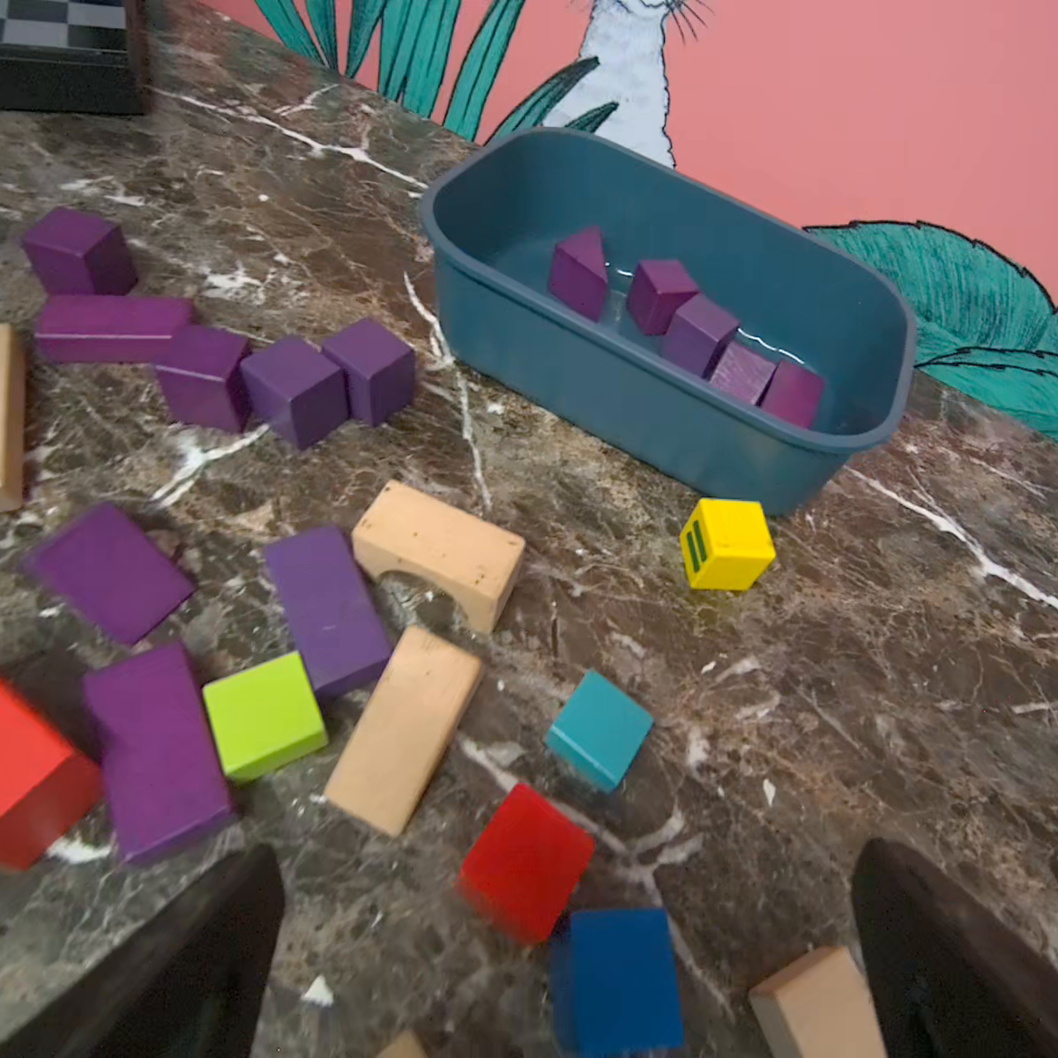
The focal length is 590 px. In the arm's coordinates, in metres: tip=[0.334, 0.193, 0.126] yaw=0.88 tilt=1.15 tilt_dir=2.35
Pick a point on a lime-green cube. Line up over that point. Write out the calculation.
Lime-green cube: pixel (262, 707)
Spot straight below the gripper: (481, 965)
Error right in the picture ≈ -0.078 m
Error up in the picture ≈ 0.061 m
Picture right, in the arm's axes = (cos(yaw), sin(yaw)) = (cos(0.88), sin(0.88)) = (0.637, 0.771)
Picture up, in the arm's axes = (-sin(yaw), cos(yaw)) = (-0.771, 0.637)
Move = error right × picture right + error up × picture up = -0.078 × (0.637, 0.771) + 0.061 × (-0.771, 0.637) = (-0.097, -0.021) m
Goal = tip + move = (0.334, 0.193) + (-0.097, -0.021) = (0.237, 0.172) m
Length of the move = √((-0.097)² + (-0.021)²) = 0.099 m
Lined up to begin with (within 0.02 m)? 0.099 ≥ 0.02, so no
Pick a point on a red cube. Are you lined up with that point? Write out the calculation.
Red cube: pixel (532, 853)
Spot straight below the gripper: (481, 965)
Error right in the picture ≈ 0.010 m
Error up in the picture ≈ 0.022 m
Picture right, in the arm's axes = (cos(yaw), sin(yaw)) = (cos(0.88), sin(0.88)) = (0.637, 0.771)
Picture up, in the arm's axes = (-sin(yaw), cos(yaw)) = (-0.771, 0.637)
Move = error right × picture right + error up × picture up = 0.010 × (0.637, 0.771) + 0.022 × (-0.771, 0.637) = (-0.011, 0.022) m
Goal = tip + move = (0.334, 0.193) + (-0.011, 0.022) = (0.323, 0.215) m
Length of the move = √((-0.011)² + 0.022²) = 0.025 m
Lined up (within 0.02 m)? 0.025 ≥ 0.02, so no
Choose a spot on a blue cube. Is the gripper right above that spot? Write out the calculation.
Blue cube: pixel (597, 733)
Spot straight below the gripper: (481, 965)
Error right in the picture ≈ 0.034 m
Error up in the picture ≈ 0.063 m
Picture right, in the arm's axes = (cos(yaw), sin(yaw)) = (cos(0.88), sin(0.88)) = (0.637, 0.771)
Picture up, in the arm's axes = (-sin(yaw), cos(yaw)) = (-0.771, 0.637)
Move = error right × picture right + error up × picture up = 0.034 × (0.637, 0.771) + 0.063 × (-0.771, 0.637) = (-0.027, 0.066) m
Goal = tip + move = (0.334, 0.193) + (-0.027, 0.066) = (0.307, 0.259) m
Length of the move = √((-0.027)² + 0.066²) = 0.071 m
Lined up (within 0.02 m)? 0.071 ≥ 0.02, so no
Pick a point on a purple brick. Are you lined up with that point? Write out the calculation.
Purple brick: pixel (162, 777)
Spot straight below the gripper: (481, 965)
Error right in the picture ≈ -0.100 m
Error up in the picture ≈ 0.039 m
Picture right, in the arm's axes = (cos(yaw), sin(yaw)) = (cos(0.88), sin(0.88)) = (0.637, 0.771)
Picture up, in the arm's axes = (-sin(yaw), cos(yaw)) = (-0.771, 0.637)
Move = error right × picture right + error up × picture up = -0.100 × (0.637, 0.771) + 0.039 × (-0.771, 0.637) = (-0.094, -0.052) m
Goal = tip + move = (0.334, 0.193) + (-0.094, -0.052) = (0.240, 0.141) m
Length of the move = √((-0.094)² + (-0.052)²) = 0.107 m
Lined up (within 0.02 m)? 0.107 ≥ 0.02, so no
